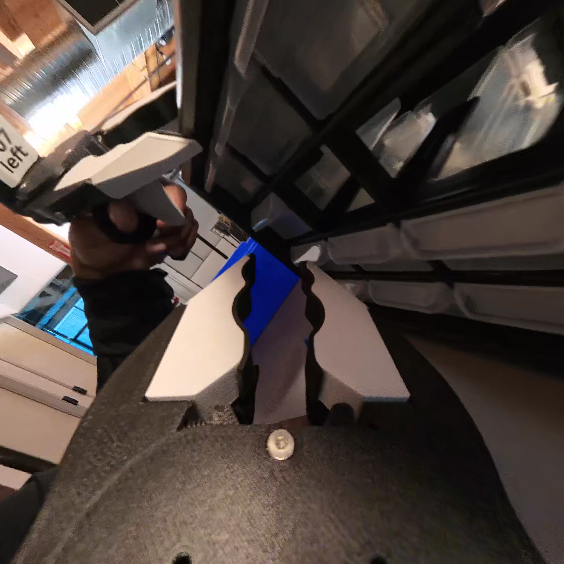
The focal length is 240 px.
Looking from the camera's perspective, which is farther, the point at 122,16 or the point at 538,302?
the point at 122,16

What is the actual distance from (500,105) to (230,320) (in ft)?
0.515

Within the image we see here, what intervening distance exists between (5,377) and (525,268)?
138.95 inches

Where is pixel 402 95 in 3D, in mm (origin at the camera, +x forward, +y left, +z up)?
(70, -36, 56)

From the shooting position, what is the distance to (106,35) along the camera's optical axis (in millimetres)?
1885

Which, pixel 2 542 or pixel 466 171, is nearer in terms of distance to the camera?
pixel 466 171

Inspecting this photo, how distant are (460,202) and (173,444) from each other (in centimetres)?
10.8

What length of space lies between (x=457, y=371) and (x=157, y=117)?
0.267m

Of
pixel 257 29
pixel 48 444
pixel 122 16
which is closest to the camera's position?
pixel 257 29

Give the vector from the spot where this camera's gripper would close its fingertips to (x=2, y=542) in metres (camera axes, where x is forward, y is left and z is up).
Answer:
(0.062, 0.252, -0.251)

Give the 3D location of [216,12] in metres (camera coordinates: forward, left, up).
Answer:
(0.067, 0.019, 0.077)

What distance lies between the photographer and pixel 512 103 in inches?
4.07

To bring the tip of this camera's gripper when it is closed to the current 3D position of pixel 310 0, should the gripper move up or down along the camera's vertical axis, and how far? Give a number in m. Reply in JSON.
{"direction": "up", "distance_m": 0.052}

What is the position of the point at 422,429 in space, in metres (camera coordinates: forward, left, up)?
(0.058, -0.034, -0.036)

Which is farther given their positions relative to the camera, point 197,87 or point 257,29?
point 197,87

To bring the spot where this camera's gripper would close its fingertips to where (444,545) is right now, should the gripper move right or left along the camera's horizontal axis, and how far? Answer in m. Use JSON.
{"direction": "right", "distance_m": 0.028}

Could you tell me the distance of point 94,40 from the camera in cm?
186.0

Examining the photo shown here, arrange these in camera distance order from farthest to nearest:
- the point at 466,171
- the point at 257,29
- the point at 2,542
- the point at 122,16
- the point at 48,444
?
1. the point at 48,444
2. the point at 122,16
3. the point at 2,542
4. the point at 466,171
5. the point at 257,29

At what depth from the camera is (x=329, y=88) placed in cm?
7.4

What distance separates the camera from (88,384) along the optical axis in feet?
9.631

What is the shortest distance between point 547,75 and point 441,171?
0.043 m

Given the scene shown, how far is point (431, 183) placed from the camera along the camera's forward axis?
9.1 centimetres

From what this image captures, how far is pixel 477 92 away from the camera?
7.5 centimetres

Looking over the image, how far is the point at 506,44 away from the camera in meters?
0.066

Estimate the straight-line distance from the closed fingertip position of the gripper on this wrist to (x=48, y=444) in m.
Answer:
3.063

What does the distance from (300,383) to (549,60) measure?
268 mm

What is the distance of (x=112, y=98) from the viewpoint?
3441 millimetres
